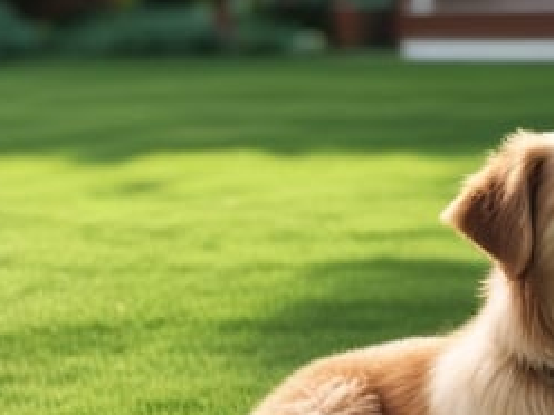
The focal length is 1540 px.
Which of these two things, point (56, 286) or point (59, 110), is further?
point (59, 110)

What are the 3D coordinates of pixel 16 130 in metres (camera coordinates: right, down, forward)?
(-2.18, -0.64, 13.14)

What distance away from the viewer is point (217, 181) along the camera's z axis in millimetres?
10158

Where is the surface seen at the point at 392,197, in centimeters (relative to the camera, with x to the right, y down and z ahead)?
(70, -6, 930)

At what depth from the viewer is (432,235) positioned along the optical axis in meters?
8.21

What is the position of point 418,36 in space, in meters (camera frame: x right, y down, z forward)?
(1.73, -2.09, 18.83)

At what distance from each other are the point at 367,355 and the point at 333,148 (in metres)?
7.30

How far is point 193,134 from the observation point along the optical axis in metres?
12.4

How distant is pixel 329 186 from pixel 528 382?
6.21 meters

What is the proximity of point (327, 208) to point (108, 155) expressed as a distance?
3027 mm

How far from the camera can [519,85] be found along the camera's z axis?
48.3 ft

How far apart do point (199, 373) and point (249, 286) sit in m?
1.46

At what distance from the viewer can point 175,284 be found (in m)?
7.19

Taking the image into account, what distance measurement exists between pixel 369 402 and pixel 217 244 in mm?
4202

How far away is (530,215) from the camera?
357 cm

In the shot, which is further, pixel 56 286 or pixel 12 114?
pixel 12 114

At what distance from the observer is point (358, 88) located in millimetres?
15474

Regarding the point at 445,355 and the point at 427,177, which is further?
the point at 427,177

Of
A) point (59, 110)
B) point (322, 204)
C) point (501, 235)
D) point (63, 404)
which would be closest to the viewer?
point (501, 235)

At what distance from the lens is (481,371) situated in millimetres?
3677

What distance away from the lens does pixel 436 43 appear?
61.4 ft

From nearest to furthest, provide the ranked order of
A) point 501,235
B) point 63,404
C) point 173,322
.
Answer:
1. point 501,235
2. point 63,404
3. point 173,322

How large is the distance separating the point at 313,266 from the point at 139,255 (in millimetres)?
975
